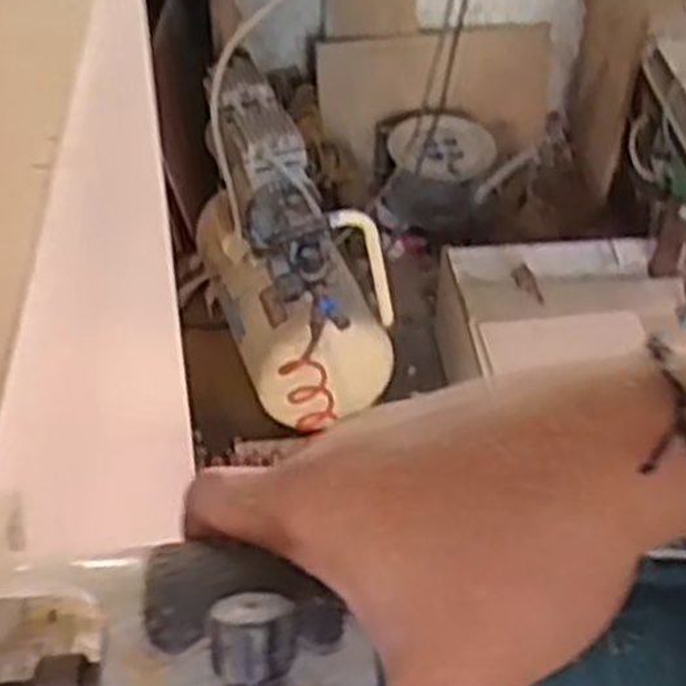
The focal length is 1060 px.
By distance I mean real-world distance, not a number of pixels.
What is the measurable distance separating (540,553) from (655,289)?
1609mm

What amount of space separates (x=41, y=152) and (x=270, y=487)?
0.227 m

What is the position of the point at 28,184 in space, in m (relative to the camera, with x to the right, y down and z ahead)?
(-0.124, -0.062, 0.422)

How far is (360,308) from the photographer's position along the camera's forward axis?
173.2 centimetres

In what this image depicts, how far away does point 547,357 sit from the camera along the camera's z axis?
5.880 ft

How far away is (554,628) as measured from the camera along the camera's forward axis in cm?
22.4

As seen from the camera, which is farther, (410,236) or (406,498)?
(410,236)

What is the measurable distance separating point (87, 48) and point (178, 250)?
1.612 metres

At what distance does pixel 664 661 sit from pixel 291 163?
1478mm

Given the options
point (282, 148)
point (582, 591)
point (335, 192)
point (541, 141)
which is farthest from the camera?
point (541, 141)

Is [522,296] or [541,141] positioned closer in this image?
[522,296]

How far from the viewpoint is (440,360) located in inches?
80.22

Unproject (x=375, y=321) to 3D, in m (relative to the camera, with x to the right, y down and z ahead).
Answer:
(0.055, -0.035, 1.734)

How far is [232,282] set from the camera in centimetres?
186.1

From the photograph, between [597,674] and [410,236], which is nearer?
[597,674]

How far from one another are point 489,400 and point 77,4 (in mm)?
365

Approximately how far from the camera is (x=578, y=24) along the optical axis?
235.4 centimetres

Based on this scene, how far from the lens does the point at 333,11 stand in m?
2.262

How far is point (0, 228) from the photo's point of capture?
40.0cm

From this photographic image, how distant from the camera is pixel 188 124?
227.9 cm

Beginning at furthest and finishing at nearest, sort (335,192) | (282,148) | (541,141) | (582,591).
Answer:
1. (541,141)
2. (335,192)
3. (282,148)
4. (582,591)

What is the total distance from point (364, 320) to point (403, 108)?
71.7cm

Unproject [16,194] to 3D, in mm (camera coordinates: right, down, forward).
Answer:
(-127, -58, 418)
